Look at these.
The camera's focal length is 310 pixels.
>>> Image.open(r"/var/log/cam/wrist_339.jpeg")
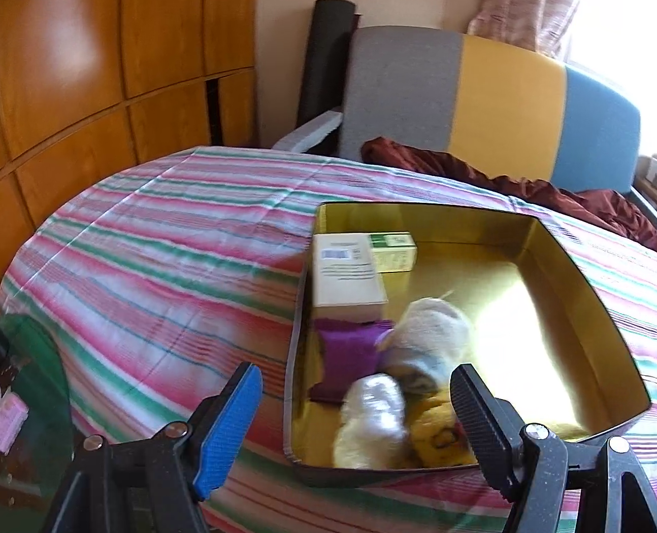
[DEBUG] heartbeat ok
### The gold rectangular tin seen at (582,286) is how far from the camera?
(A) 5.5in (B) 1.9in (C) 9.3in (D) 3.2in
C

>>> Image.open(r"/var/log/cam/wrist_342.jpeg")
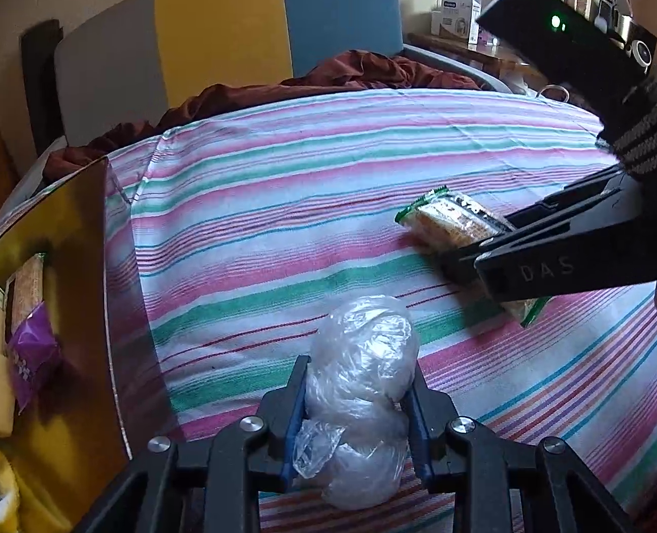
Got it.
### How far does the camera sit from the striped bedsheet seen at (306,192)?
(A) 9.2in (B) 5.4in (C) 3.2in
A

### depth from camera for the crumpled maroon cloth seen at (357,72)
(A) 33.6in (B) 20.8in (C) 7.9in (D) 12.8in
B

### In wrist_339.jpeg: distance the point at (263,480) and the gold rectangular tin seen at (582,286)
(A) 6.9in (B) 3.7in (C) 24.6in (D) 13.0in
D

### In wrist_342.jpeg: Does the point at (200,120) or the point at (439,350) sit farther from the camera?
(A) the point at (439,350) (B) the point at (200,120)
B

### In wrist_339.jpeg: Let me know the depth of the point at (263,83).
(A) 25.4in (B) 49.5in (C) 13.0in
B

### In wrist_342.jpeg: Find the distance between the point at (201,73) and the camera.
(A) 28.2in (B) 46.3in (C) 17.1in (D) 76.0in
A

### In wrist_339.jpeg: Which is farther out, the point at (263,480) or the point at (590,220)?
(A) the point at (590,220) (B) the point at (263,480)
A

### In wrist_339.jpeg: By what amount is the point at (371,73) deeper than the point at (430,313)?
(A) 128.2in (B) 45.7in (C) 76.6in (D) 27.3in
D

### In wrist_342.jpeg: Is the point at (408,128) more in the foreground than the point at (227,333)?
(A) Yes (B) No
B

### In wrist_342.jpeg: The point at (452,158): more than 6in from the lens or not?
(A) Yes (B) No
A

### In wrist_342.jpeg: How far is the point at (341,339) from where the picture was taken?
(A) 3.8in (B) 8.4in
A

